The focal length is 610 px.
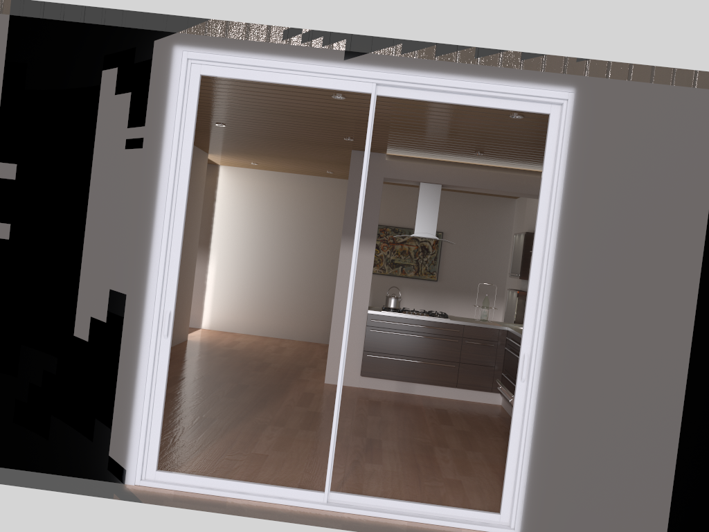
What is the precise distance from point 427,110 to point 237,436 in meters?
2.95

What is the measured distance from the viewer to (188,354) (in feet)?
25.7

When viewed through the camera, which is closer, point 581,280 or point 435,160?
point 581,280

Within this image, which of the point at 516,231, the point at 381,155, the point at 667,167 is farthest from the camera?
the point at 516,231

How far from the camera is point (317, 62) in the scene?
141 inches

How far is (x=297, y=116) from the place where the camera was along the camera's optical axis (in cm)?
557

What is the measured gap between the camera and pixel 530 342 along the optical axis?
3629 millimetres

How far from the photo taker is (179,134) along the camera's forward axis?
12.0ft

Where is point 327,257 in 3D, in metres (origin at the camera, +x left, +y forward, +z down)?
(0.45, 10.01, -0.14)

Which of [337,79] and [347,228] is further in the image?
[347,228]

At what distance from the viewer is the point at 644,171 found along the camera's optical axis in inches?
139

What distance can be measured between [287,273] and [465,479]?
607cm

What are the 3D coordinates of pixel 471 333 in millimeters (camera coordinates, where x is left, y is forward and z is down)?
(-1327, 6942, 763)

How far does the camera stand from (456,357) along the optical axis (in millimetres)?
6953

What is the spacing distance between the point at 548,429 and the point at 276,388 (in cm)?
357

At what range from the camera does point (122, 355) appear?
366 centimetres

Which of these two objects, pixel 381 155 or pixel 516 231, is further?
pixel 516 231

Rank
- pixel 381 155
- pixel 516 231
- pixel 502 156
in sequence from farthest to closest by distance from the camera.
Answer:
pixel 516 231 → pixel 381 155 → pixel 502 156

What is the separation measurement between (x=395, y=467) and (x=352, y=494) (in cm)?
89

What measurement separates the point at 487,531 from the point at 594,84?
8.76ft

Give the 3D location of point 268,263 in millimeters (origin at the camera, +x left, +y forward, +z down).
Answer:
(1411, 10049, -40)

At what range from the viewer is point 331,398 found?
639 centimetres

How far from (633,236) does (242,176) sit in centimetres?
746
